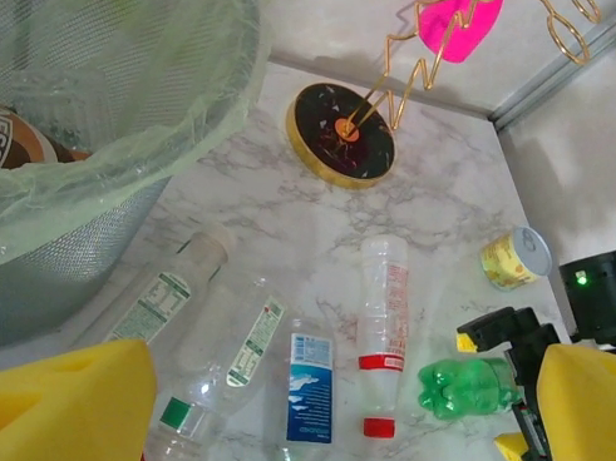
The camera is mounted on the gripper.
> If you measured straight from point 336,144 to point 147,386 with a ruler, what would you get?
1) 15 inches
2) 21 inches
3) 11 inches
2) 21 inches
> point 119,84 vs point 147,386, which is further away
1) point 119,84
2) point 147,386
1) point 119,84
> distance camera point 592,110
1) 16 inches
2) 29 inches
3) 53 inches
2) 29 inches
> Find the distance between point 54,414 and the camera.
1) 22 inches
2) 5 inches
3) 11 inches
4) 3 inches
4) 3 inches
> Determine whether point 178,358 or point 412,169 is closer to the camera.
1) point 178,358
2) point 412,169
1) point 178,358
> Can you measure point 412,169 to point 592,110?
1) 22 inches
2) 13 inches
2) 13 inches
